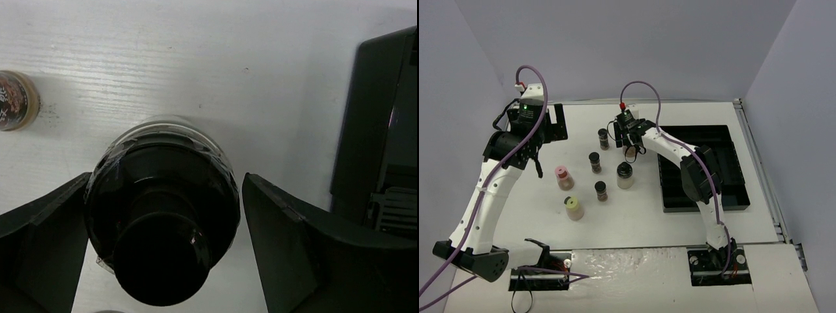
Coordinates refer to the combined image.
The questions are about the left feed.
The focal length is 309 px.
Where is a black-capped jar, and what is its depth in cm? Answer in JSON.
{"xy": [164, 220], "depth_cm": 7.8}
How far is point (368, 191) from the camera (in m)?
0.17
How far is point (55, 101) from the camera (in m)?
0.21
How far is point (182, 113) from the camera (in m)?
0.21
